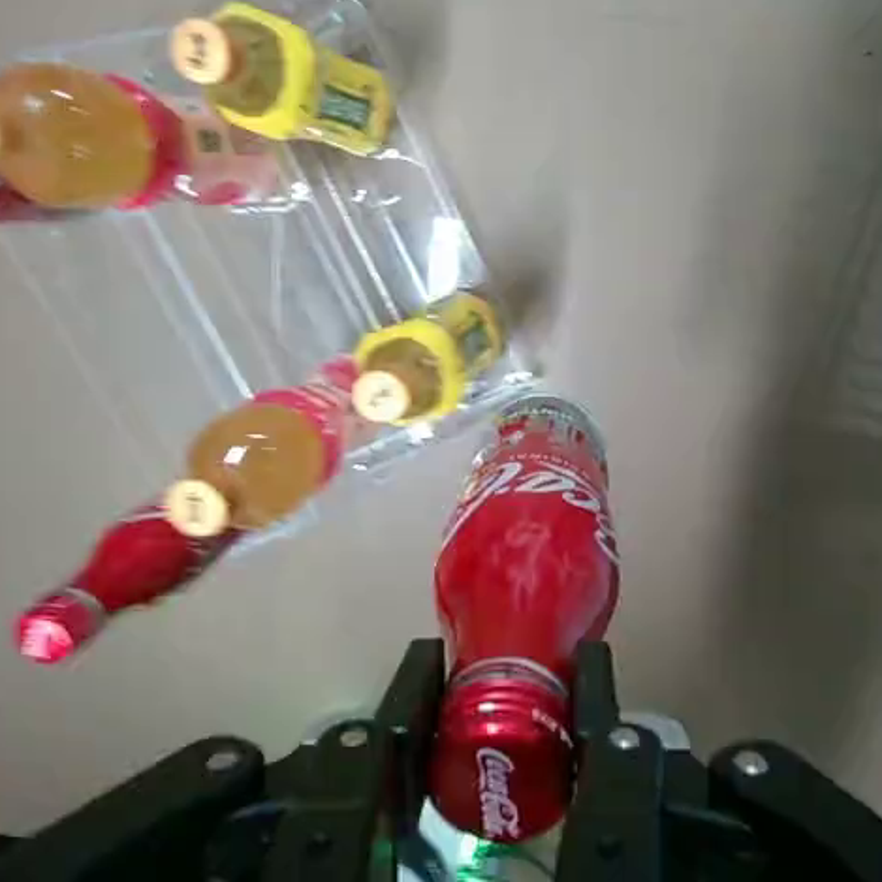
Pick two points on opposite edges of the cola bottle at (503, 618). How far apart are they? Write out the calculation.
Actual size ≈ 4.2 cm
Edges: (440, 618), (609, 620)
Apparent size = √((609 - 440)² + (620 - 618)²) = 169 px
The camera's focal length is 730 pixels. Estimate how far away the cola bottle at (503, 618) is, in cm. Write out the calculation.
Depth = focal length × actual size / apparent size = 730 × 4.2 / 169 = 18.1 cm
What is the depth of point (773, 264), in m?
0.561
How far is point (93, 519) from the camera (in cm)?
69.4
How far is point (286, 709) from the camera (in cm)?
74.1
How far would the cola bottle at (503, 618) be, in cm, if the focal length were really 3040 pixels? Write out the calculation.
Depth = focal length × actual size / apparent size = 3040 × 4.2 / 169 = 75.6 cm
